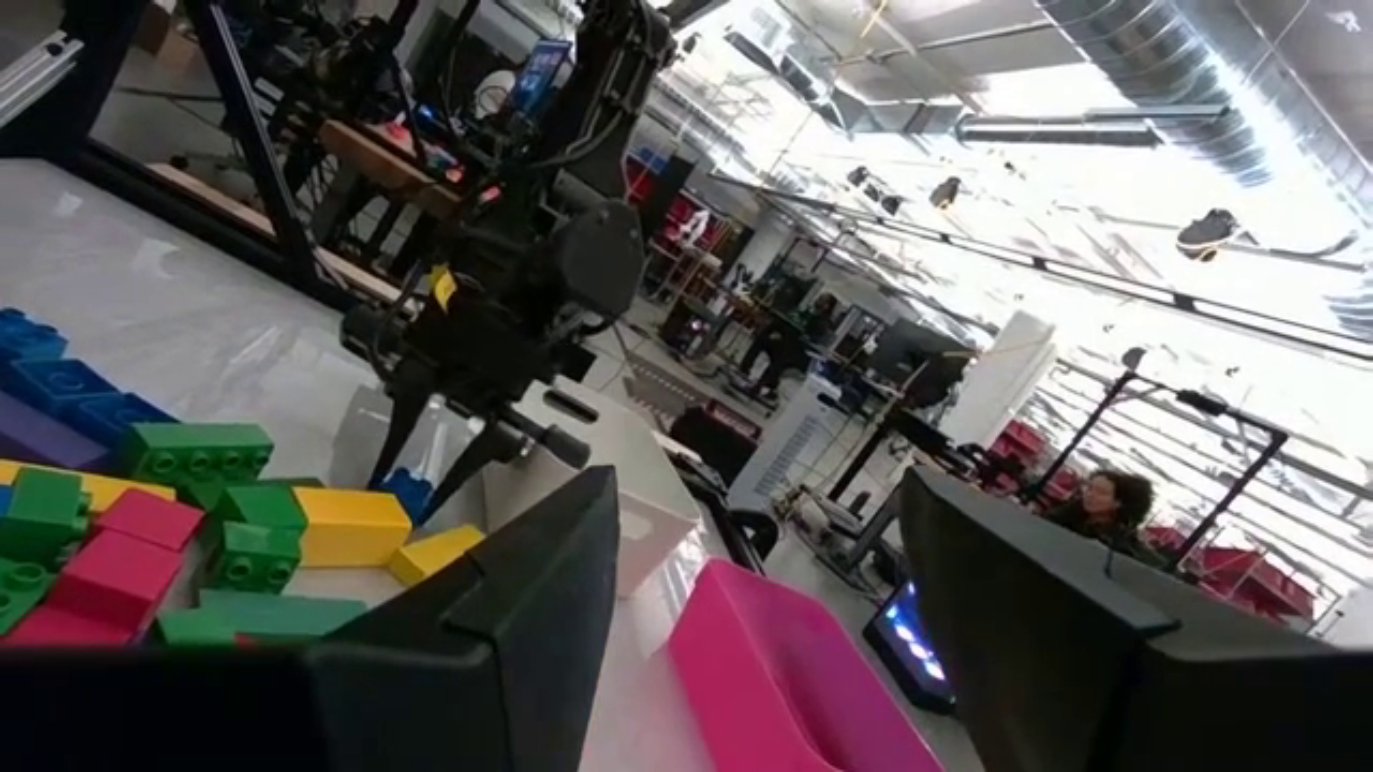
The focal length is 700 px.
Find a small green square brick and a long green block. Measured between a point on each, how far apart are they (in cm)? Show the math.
Small green square brick: at (254, 560), depth ≈ 29.9 cm
Long green block: at (174, 453), depth ≈ 33.0 cm
Gap in the image plane ≈ 7.1 cm
Depth gap = 33.0 - 29.9 = 3.1 cm
Total distance = √(gap in the image plane² + depth gap²) = √(7.1² + 3.1²) = 7.7 cm
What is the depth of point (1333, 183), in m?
2.621
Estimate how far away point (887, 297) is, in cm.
520.8
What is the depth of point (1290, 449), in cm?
365.6
